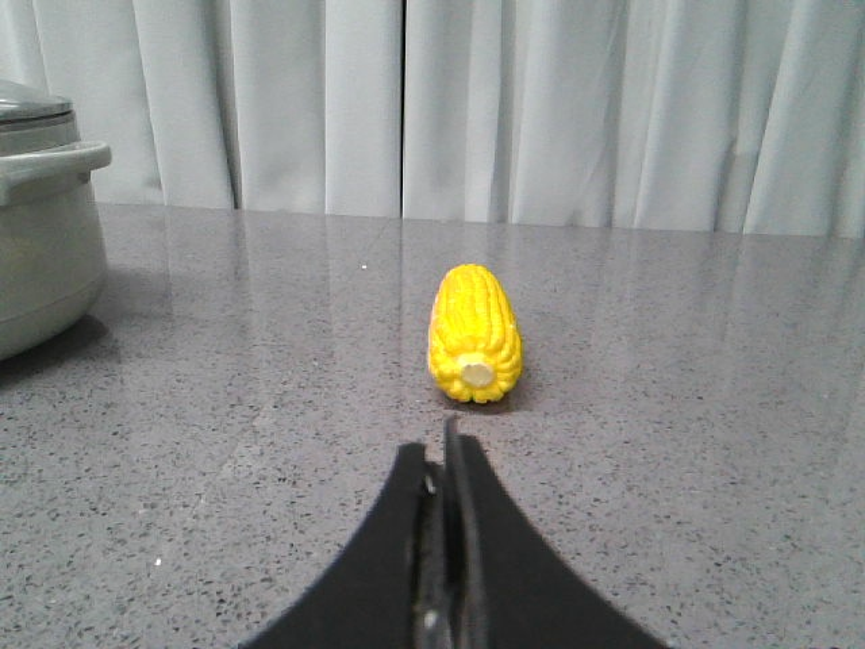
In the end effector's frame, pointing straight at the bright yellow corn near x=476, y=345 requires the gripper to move down.
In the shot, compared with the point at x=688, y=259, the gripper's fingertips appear lower.
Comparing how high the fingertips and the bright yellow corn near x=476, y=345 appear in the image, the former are lower.
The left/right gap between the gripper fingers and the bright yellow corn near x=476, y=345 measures 20 millimeters to the right.
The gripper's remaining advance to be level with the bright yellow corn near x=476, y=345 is 216 millimeters.
